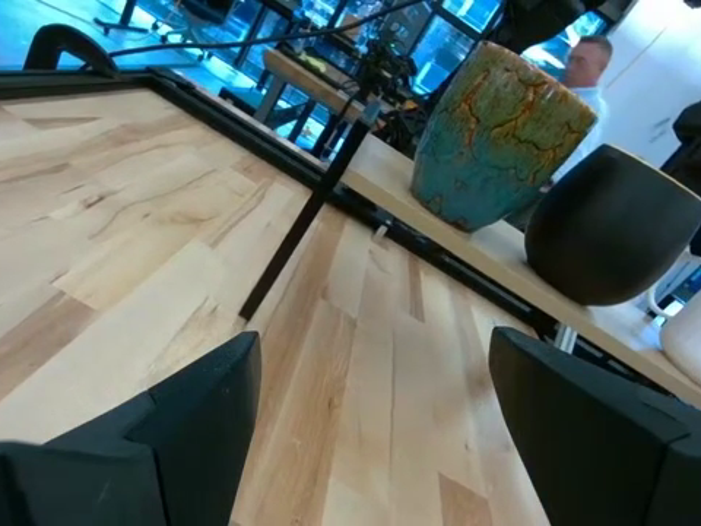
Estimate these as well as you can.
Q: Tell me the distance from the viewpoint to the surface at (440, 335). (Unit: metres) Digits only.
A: 0.574
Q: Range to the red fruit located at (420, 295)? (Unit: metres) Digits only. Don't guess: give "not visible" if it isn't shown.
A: not visible
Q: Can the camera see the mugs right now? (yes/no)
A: Yes
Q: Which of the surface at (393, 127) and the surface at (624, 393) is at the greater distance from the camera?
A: surface at (393, 127)
